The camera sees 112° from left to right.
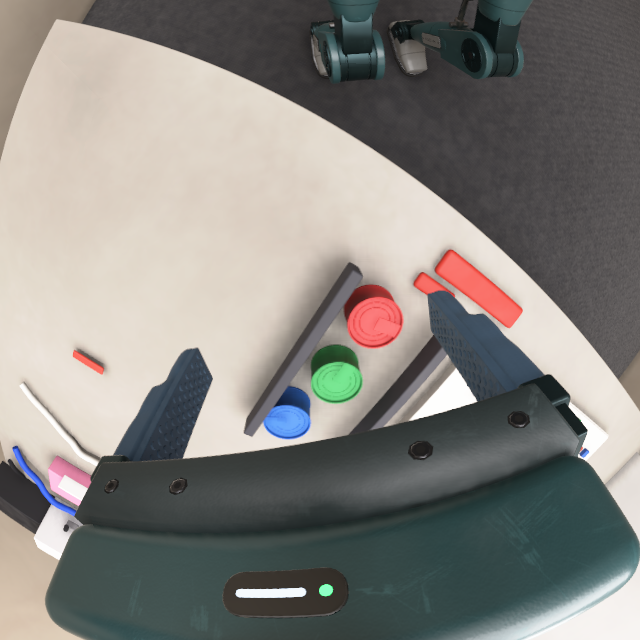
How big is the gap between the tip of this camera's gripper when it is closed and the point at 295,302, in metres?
0.180

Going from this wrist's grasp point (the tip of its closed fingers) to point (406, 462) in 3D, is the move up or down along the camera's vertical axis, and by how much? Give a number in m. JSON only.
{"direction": "down", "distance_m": 0.017}

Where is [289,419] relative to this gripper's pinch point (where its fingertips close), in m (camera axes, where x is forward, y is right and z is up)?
(0.203, -0.031, -0.103)

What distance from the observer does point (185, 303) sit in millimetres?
326

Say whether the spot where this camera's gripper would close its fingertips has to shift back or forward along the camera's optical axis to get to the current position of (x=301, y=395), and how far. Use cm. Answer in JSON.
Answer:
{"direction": "forward", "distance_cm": 21.5}

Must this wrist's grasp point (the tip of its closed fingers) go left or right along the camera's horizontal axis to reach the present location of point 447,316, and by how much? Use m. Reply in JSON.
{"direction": "right", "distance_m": 0.053}

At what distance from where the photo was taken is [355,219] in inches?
11.63

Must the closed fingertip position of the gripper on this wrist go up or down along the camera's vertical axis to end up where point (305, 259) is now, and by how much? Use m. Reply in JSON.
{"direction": "up", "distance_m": 0.067}

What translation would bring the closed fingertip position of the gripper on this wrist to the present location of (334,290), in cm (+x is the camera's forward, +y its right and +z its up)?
(13.9, 1.6, 3.5)

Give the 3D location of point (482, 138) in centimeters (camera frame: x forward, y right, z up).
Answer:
(89.6, 55.0, 61.4)

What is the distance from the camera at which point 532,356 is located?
0.371 m

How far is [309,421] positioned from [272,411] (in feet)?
0.139

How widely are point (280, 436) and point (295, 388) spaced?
6.0cm

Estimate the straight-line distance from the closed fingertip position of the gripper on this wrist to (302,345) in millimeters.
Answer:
150

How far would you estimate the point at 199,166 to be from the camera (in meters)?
0.267

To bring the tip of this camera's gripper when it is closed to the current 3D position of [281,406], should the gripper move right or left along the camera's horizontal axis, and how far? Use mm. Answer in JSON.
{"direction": "left", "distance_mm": 38}

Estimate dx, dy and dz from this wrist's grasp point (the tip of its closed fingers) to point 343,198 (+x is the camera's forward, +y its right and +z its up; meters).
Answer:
(0.134, 0.025, 0.121)

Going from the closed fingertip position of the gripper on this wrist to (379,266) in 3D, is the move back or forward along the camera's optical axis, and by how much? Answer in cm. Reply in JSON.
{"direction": "forward", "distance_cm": 16.3}

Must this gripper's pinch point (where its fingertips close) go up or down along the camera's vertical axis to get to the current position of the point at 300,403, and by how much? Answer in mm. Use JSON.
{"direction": "down", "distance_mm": 83}

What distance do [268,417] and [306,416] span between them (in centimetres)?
4.2
